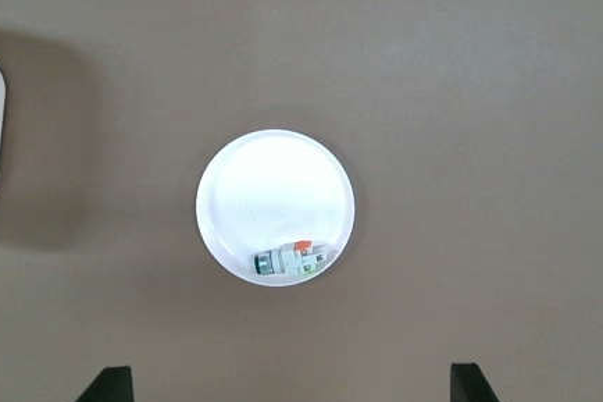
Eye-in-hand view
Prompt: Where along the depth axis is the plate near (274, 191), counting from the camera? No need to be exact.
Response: Approximately 64 cm.

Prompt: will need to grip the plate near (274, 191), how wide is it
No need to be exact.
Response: Approximately 18 cm.

